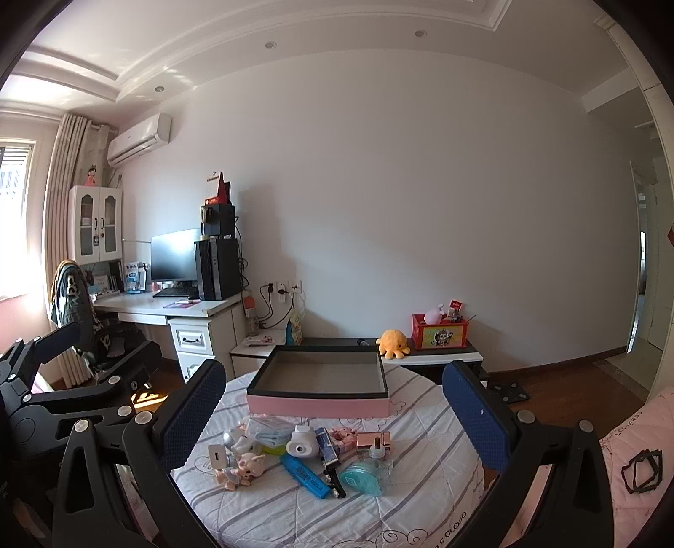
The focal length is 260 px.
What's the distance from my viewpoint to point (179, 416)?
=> About 7.0 centimeters.
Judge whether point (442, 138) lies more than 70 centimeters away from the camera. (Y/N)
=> Y.
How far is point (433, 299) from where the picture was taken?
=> About 160.2 centimeters.
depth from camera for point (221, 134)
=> About 160.9 centimeters.
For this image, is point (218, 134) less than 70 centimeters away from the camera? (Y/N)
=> N.
